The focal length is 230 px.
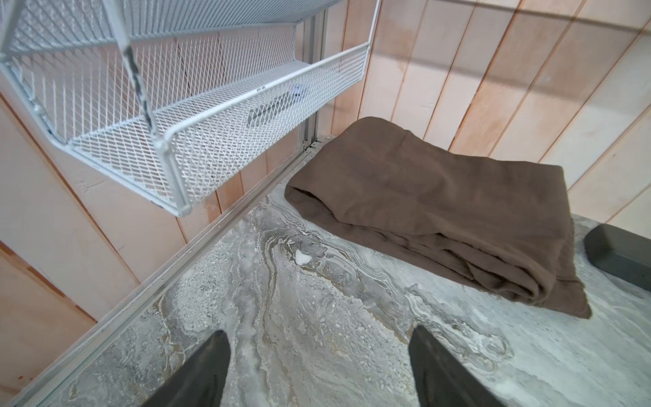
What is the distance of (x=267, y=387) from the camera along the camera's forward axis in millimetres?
186

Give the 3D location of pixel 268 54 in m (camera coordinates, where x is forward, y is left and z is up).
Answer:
(0.312, 0.068, 0.198)

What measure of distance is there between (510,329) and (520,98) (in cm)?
32.7

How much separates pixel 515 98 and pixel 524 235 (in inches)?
8.85

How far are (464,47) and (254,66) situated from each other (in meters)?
0.322

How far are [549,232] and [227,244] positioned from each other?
383mm

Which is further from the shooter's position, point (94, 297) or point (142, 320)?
point (94, 297)

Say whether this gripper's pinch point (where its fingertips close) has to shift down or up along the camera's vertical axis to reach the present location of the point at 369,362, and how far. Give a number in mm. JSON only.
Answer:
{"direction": "down", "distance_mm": 77}

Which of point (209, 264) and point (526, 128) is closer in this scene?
point (209, 264)

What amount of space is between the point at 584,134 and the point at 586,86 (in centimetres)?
6.7

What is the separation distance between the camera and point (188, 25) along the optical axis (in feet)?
0.660

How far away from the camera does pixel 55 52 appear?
141mm

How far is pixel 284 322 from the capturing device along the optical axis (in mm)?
222

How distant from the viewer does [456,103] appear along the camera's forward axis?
1.302ft

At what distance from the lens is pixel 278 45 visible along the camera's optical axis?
12.71 inches

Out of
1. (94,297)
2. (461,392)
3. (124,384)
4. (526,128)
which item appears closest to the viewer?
(461,392)

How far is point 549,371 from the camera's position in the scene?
212 millimetres

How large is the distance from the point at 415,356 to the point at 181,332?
0.685 feet

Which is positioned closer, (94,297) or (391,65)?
(94,297)

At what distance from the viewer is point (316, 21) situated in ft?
1.288

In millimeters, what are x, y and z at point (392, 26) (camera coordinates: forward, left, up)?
(378, -122, 285)

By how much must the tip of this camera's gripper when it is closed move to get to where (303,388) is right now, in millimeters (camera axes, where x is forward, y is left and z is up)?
(93, 12, -86)

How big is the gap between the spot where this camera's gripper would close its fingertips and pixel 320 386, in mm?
128

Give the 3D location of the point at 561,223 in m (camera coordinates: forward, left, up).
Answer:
(0.271, -0.289, -0.014)

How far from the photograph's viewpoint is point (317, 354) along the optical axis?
20.5 cm

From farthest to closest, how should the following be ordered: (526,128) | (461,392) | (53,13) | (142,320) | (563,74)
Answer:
(526,128) > (563,74) > (142,320) > (53,13) > (461,392)

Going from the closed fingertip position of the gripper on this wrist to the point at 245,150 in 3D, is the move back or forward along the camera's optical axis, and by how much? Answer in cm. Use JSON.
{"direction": "forward", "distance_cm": 7.2}
